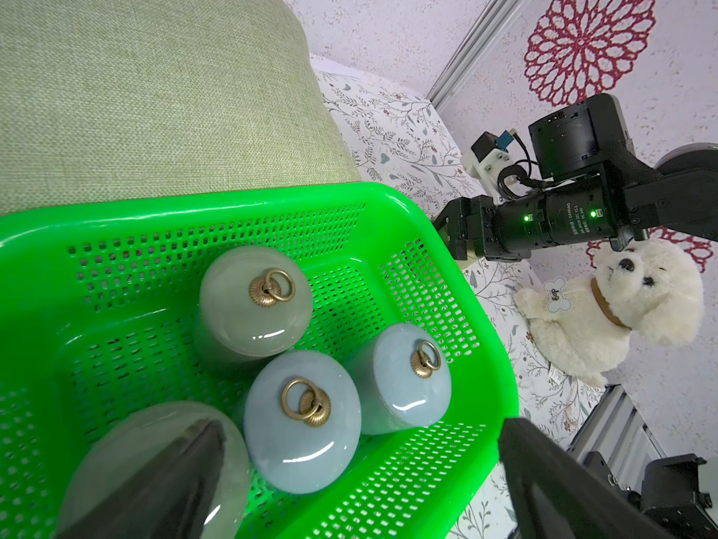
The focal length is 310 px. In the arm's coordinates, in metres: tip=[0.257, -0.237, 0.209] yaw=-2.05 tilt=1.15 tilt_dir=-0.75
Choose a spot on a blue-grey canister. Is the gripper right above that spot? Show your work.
Blue-grey canister: pixel (303, 450)
Going straight down, the gripper lands at: (270, 459)
Error right in the image ≈ 0.017 m
Error up in the image ≈ 0.004 m
Image right, in the arm's axes = (cos(yaw), sin(yaw)) = (cos(-2.05), sin(-2.05)) = (-0.461, -0.887)
Image up, in the arm's axes = (-sin(yaw), cos(yaw)) = (0.887, -0.461)
Move = error right × image right + error up × image up = 0.017 × (-0.461, -0.887) + 0.004 × (0.887, -0.461) = (-0.004, -0.017) m
New position = tip + move = (0.257, -0.237) + (-0.004, -0.017) = (0.253, -0.254) m
Distance to move = √((-0.004)² + (-0.017)²) = 0.017 m
Lined up (within 0.02 m)? 0.017 < 0.02, so yes
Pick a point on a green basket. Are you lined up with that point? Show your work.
Green basket: pixel (236, 199)
Going straight down, the gripper lands at: (270, 459)
Error right in the image ≈ -0.056 m
Error up in the image ≈ 0.156 m
Image right, in the arm's axes = (cos(yaw), sin(yaw)) = (cos(-2.05), sin(-2.05)) = (-0.461, -0.887)
Image up, in the arm's axes = (-sin(yaw), cos(yaw)) = (0.887, -0.461)
Move = error right × image right + error up × image up = -0.056 × (-0.461, -0.887) + 0.156 × (0.887, -0.461) = (0.164, -0.022) m
New position = tip + move = (0.257, -0.237) + (0.164, -0.022) = (0.421, -0.259) m
Distance to move = √(0.164² + (-0.022)²) = 0.165 m
Lined up (within 0.02 m)? 0.165 ≥ 0.02, so no
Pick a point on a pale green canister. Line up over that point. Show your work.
Pale green canister: pixel (107, 445)
Going straight down, the gripper lands at: (270, 459)
Error right in the image ≈ -0.077 m
Error up in the image ≈ 0.002 m
Image right, in the arm's axes = (cos(yaw), sin(yaw)) = (cos(-2.05), sin(-2.05)) = (-0.461, -0.887)
Image up, in the arm's axes = (-sin(yaw), cos(yaw)) = (0.887, -0.461)
Move = error right × image right + error up × image up = -0.077 × (-0.461, -0.887) + 0.002 × (0.887, -0.461) = (0.037, 0.067) m
New position = tip + move = (0.257, -0.237) + (0.037, 0.067) = (0.294, -0.170) m
Distance to move = √(0.037² + 0.067²) = 0.077 m
Lined up already (within 0.02 m)? 0.077 ≥ 0.02, so no
